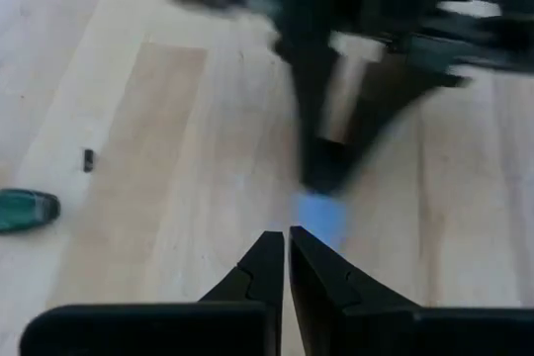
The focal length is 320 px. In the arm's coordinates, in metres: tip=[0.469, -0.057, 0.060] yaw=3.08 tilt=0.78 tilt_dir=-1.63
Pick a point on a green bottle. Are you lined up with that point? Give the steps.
Green bottle: at (20, 210)
Where the gripper would land if lowered vertically: (274, 267)
Offset right in the image ≈ -0.133 m
Offset up in the image ≈ 0.028 m
Image right, in the arm's axes = (cos(yaw), sin(yaw)) = (cos(3.08), sin(3.08)) = (-0.998, 0.062)
Image up, in the arm's axes = (-sin(yaw), cos(yaw)) = (-0.062, -0.998)
Move = offset right × image right + offset up × image up = -0.133 × (-0.998, 0.062) + 0.028 × (-0.062, -0.998) = (0.131, -0.036) m
New position = tip + move = (0.469, -0.057) + (0.131, -0.036) = (0.600, -0.093) m
Length of the move = √(0.131² + (-0.036)²) = 0.136 m
Lined up (within 0.02 m)? 0.136 ≥ 0.02, so no
